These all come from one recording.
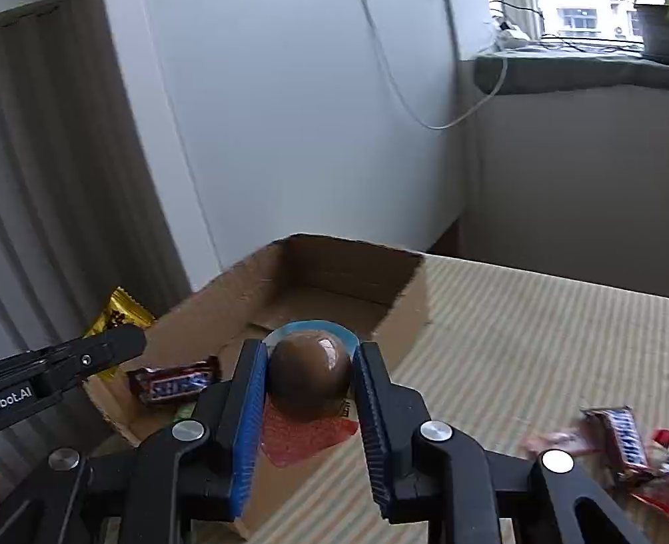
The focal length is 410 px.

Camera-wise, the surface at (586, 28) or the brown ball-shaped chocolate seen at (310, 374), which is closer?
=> the brown ball-shaped chocolate seen at (310, 374)
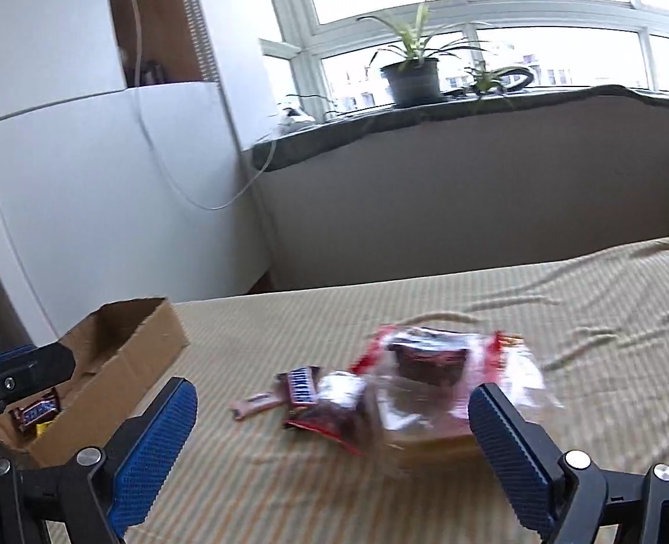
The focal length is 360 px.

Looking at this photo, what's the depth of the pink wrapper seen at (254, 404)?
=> roughly 11.1 inches
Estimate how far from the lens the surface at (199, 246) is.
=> roughly 27.5 inches
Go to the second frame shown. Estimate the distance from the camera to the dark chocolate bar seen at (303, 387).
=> roughly 10.6 inches
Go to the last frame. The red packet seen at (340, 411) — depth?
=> roughly 8.7 inches
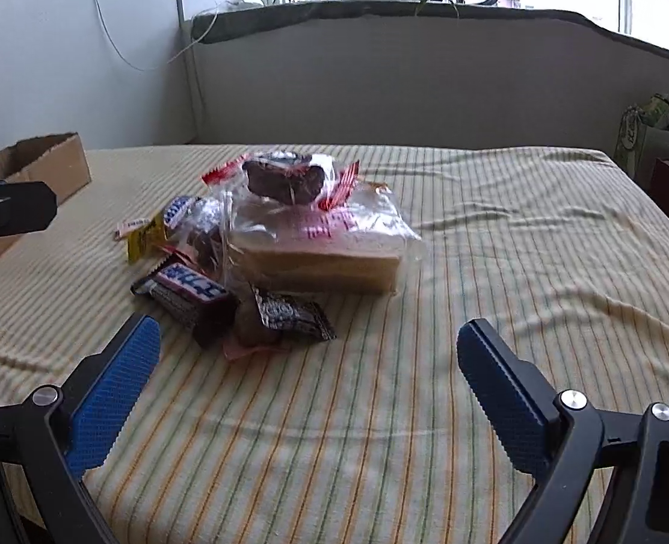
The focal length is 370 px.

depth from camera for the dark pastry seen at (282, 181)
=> roughly 7.7 inches
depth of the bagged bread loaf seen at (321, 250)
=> roughly 7.6 inches
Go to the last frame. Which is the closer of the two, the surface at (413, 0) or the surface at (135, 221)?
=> the surface at (135, 221)
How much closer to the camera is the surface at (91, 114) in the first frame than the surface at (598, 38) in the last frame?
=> 8.8 inches
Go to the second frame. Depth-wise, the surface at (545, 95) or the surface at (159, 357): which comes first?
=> the surface at (159, 357)
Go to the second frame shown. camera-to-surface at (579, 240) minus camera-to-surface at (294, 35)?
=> roughly -23.8 inches
